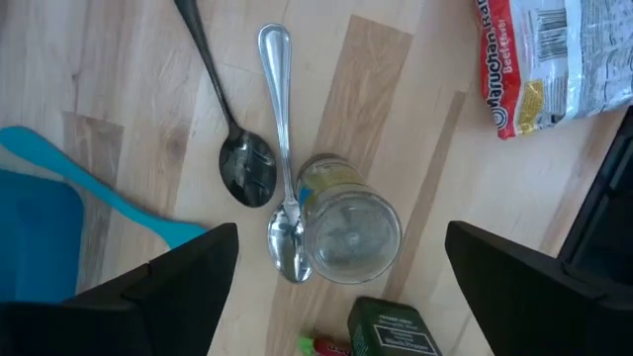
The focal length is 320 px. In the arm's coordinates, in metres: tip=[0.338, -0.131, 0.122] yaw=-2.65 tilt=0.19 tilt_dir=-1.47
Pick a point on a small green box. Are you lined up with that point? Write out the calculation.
Small green box: pixel (396, 331)
Where the gripper would land: (336, 213)
Gap right in the image ≈ 0.054 m
Gap up in the image ≈ -0.113 m
Image right, in the arm's axes = (cos(yaw), sin(yaw)) = (cos(-2.65), sin(-2.65)) = (-0.882, -0.472)
Image up, in the arm's axes = (-sin(yaw), cos(yaw)) = (0.472, -0.882)
Move = gap right × image right + gap up × image up = 0.054 × (-0.882, -0.472) + (-0.113) × (0.472, -0.882) = (-0.101, 0.074) m
Goal = tip + move = (0.338, -0.131) + (-0.101, 0.074) = (0.237, -0.057) m
Distance to move = √((-0.101)² + 0.074²) = 0.125 m
Lined up (within 0.02 m)? 0.125 ≥ 0.02, so no
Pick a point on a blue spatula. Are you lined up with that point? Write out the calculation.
Blue spatula: pixel (110, 193)
Where the gripper would land: (336, 213)
Gap right in the image ≈ -0.150 m
Gap up in the image ≈ -0.008 m (measured parallel to the ground, though from here the point appears above the landing spot)
Image right, in the arm's axes = (cos(yaw), sin(yaw)) = (cos(-2.65), sin(-2.65)) = (-0.882, -0.472)
Image up, in the arm's axes = (-sin(yaw), cos(yaw)) = (0.472, -0.882)
Move = gap right × image right + gap up × image up = -0.150 × (-0.882, -0.472) + (-0.008) × (0.472, -0.882) = (0.129, 0.078) m
Goal = tip + move = (0.338, -0.131) + (0.129, 0.078) = (0.467, -0.053) m
Distance to move = √(0.129² + 0.078²) = 0.151 m
Lined up (within 0.02 m)? 0.151 ≥ 0.02, so no
